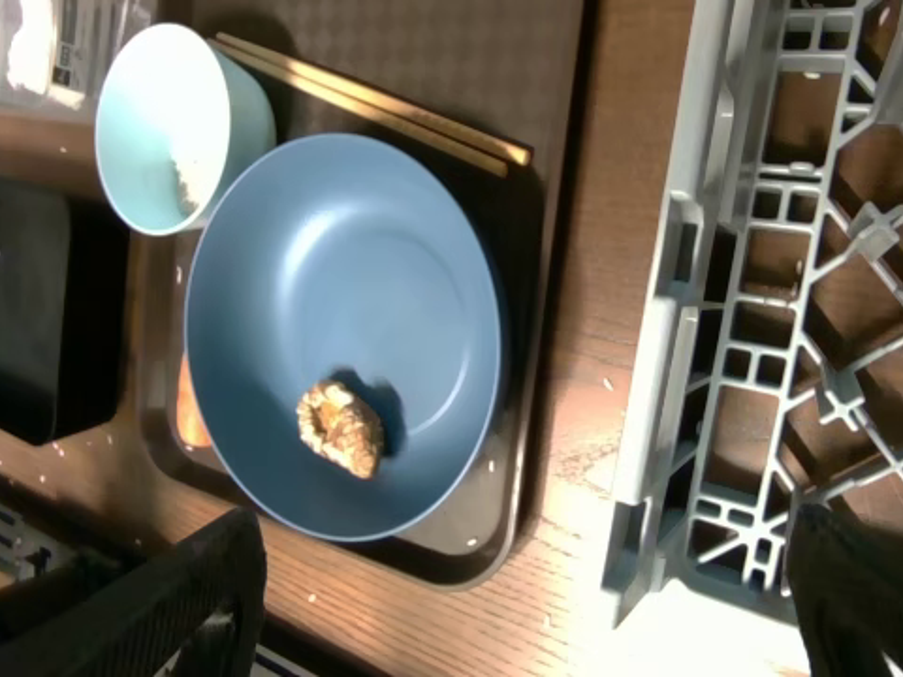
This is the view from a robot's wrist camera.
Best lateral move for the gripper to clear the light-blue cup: right.
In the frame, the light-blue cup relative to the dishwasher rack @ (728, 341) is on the left.
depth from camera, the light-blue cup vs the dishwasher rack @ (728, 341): farther
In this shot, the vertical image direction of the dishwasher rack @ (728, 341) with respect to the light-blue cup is down.
